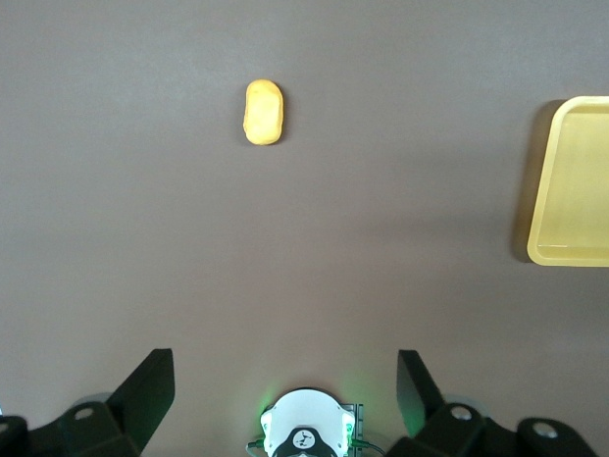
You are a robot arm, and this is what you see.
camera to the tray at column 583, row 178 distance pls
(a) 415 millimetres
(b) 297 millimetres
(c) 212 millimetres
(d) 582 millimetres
(d)
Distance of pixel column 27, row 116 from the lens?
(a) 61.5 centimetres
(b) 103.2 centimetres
(a)
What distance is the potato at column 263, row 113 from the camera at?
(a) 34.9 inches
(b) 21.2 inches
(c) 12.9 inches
(b)
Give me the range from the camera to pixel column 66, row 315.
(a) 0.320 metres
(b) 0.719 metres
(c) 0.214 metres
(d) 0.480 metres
(b)
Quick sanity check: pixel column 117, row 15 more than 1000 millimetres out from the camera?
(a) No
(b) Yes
(a)
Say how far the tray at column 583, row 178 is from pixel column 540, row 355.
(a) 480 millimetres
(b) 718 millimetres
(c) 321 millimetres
(c)
